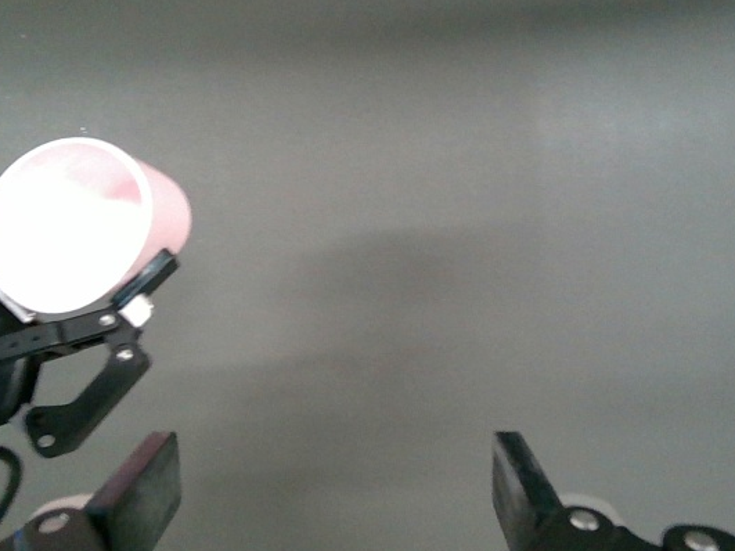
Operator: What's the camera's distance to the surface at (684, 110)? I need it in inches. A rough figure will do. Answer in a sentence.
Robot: The estimated depth of the surface at (684, 110) from the camera is 20 inches.
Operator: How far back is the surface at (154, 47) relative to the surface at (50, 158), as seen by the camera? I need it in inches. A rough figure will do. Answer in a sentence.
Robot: The front-to-back separation from the surface at (50, 158) back to the surface at (154, 47) is 10 inches.
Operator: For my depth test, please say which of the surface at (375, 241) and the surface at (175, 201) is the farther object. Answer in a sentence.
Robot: Comparing the surface at (375, 241) with the surface at (175, 201), the object at greater depth is the surface at (375, 241).
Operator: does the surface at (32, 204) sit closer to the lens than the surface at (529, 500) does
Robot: no
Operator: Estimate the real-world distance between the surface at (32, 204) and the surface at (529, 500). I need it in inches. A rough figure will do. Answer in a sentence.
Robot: A straight line from the surface at (32, 204) to the surface at (529, 500) would be 10 inches long.
